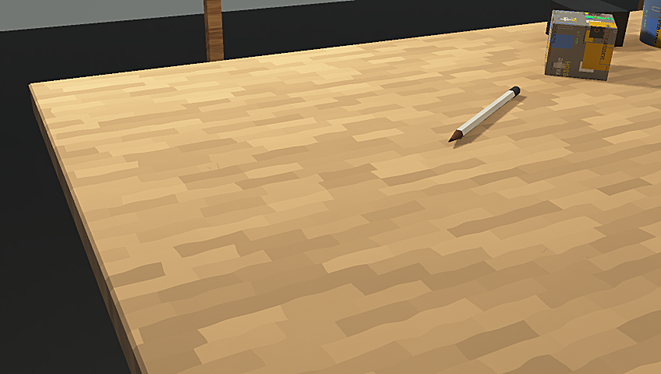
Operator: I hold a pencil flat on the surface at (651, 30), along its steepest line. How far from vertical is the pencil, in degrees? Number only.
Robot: 5
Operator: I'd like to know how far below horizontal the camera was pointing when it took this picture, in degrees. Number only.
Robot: 27
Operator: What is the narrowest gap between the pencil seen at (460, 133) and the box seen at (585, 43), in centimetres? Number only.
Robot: 7.5
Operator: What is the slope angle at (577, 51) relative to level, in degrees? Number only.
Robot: 90
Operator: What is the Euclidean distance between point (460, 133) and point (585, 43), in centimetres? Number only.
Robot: 22.1
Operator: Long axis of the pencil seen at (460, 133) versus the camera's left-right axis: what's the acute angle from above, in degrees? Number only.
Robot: 57
